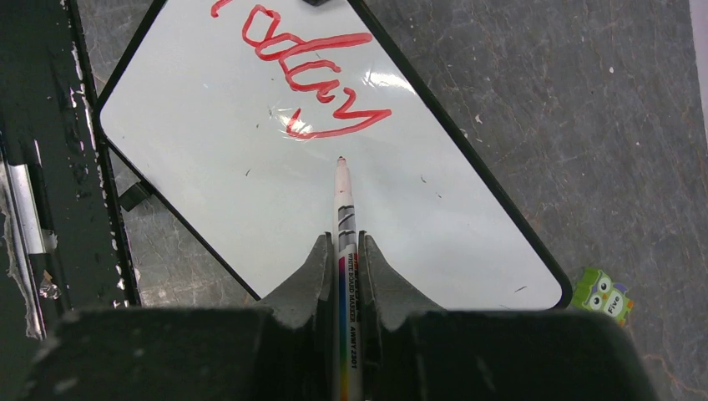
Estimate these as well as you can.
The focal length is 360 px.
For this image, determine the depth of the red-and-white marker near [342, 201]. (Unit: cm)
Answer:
16.1 centimetres.
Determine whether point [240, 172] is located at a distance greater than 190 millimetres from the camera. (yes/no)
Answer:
Yes.
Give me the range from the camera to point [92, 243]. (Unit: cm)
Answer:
28.8 centimetres.
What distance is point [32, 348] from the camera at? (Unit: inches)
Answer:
10.8 inches.
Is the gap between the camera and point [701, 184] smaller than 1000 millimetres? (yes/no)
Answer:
Yes.
